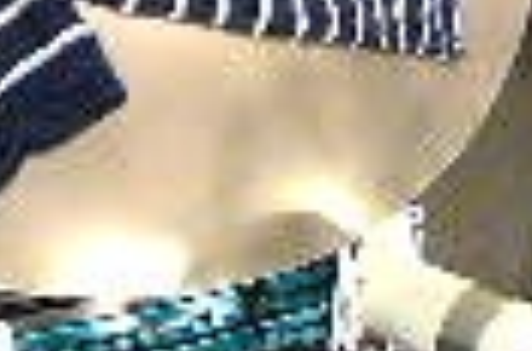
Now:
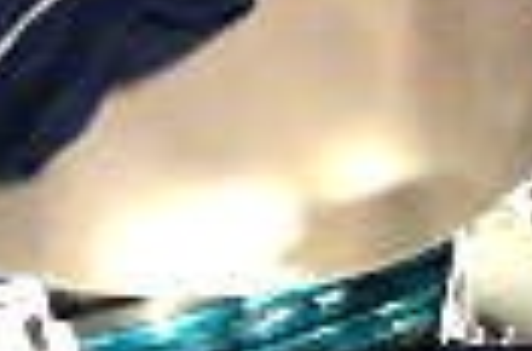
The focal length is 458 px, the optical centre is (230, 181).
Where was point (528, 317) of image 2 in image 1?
[402, 332]
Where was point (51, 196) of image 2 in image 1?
out of view
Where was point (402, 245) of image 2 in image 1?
[264, 268]
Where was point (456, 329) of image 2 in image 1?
[344, 341]
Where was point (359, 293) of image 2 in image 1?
[252, 307]
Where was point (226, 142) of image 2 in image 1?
[112, 190]
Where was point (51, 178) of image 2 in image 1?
out of view
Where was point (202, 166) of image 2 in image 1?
[95, 207]
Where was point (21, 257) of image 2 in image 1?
out of view
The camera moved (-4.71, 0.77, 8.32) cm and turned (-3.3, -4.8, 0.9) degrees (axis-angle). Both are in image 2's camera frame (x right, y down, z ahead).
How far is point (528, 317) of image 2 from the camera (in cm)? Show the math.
Same point in image 1: (402, 332)
Lens distortion: too large to triangulate
Estimated depth ≈ 34.2 cm
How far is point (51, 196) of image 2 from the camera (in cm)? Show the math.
Same point in image 1: out of view, so can't triangulate
Estimated depth ≈ 17.0 cm
